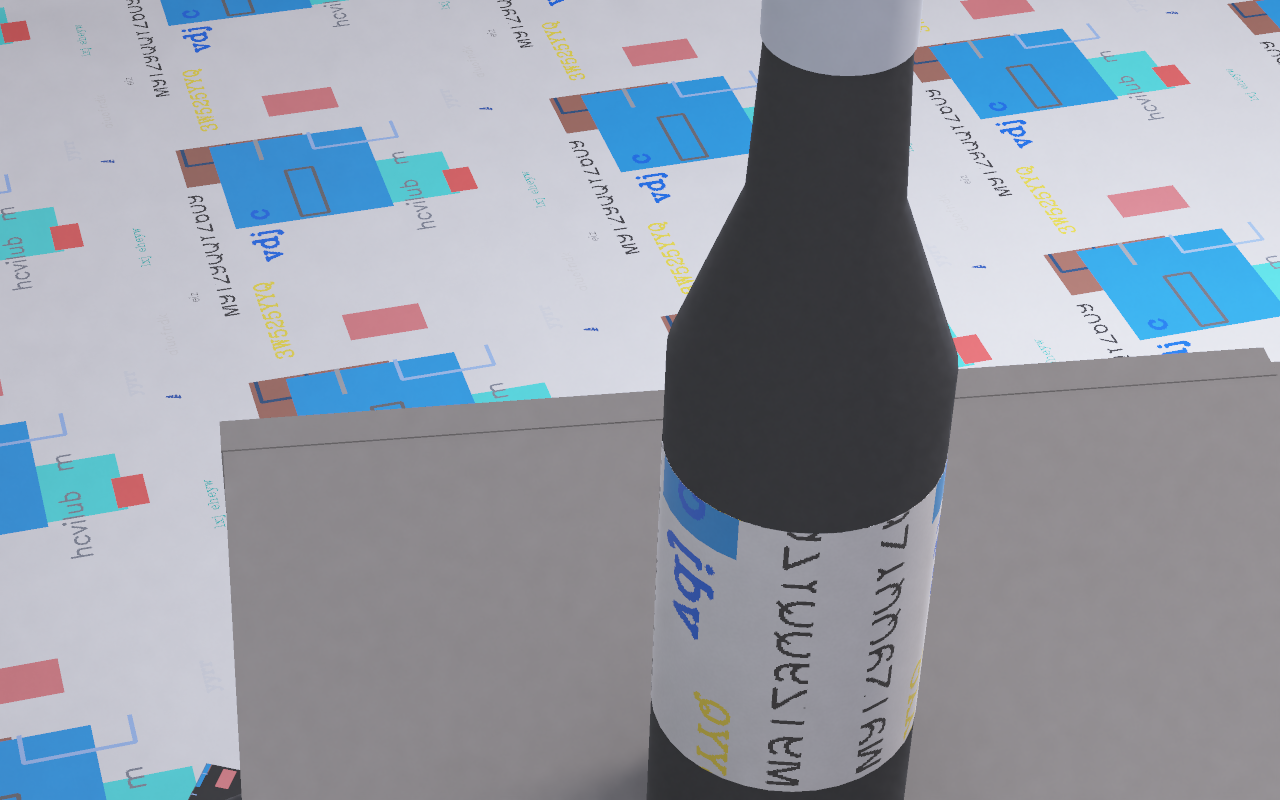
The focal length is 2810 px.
Of pixel (x=209, y=780) and pixel (x=614, y=227), the lower depth value goes to pixel (x=209, y=780).
The camera sees pixel (x=1229, y=337) at a depth of one hundred seventy-six centimetres.
In camera coordinates, pixel (x=94, y=583) has a depth of one hundred fifty-five centimetres.
